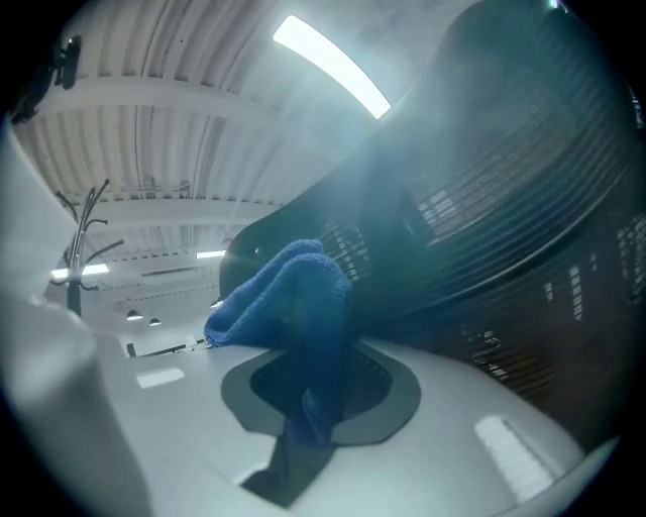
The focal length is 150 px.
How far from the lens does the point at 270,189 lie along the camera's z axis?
7.856 feet

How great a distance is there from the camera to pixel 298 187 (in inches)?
103.94

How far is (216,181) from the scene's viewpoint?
5.750 feet

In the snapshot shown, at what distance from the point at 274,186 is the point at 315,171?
0.746m

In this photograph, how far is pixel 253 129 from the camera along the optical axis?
1.334 meters

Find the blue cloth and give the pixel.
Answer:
(287, 303)

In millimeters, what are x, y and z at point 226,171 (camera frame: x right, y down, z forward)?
(-1326, -1149, 1690)

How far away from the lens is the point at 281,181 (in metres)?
2.325

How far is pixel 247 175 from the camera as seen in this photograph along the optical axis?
1926 millimetres

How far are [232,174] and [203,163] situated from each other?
1.430 feet

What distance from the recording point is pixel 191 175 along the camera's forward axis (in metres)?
1.448

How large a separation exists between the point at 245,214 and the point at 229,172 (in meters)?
0.790

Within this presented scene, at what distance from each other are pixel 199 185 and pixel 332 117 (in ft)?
6.518

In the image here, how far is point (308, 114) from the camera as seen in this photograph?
136.9 cm

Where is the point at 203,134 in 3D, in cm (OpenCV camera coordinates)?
(-128.5, -128.5, 109.0)
